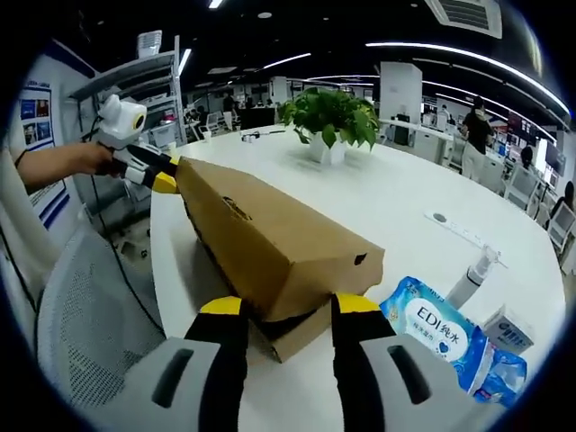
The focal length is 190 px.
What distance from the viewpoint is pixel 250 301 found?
0.093 meters

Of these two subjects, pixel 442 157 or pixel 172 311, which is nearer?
pixel 172 311

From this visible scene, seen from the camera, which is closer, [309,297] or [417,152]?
[309,297]

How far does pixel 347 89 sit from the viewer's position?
5.196 metres

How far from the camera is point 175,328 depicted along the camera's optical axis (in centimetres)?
19.3

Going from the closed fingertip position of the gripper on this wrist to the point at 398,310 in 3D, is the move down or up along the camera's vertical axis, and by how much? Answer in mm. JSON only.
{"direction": "down", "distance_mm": 58}

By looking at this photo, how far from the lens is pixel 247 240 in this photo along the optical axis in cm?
10.3

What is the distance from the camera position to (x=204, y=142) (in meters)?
1.292

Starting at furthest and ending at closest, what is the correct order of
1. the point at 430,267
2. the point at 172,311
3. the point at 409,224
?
the point at 409,224, the point at 430,267, the point at 172,311

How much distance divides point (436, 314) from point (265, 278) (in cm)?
22.1

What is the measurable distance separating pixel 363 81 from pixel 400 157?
5942 mm

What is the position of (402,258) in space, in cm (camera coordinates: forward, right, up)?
(28.6, 20.2, -8.2)

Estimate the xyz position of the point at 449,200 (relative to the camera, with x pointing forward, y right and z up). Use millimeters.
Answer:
(443, 512, 39)

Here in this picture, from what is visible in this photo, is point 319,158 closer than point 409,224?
No

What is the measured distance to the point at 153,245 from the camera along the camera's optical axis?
0.339 meters

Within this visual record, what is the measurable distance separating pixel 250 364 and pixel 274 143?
3.371 ft

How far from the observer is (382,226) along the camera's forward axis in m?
0.368

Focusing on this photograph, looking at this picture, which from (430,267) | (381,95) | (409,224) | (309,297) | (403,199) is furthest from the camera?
(381,95)

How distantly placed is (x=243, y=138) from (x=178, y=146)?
4.114 ft

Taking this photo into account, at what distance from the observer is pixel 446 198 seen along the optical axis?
454mm

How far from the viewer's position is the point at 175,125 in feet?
5.682

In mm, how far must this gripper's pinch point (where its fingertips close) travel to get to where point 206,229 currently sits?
89

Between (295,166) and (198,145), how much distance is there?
37.26 inches

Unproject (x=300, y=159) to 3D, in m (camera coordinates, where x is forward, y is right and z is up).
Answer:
(0.740, 0.045, 0.211)

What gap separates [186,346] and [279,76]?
712.1 centimetres

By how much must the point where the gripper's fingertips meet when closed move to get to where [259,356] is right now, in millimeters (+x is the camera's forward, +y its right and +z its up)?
(45, -46, -114)

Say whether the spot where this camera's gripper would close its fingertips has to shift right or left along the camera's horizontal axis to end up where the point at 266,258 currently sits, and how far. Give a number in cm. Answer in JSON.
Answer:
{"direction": "left", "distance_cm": 2.2}
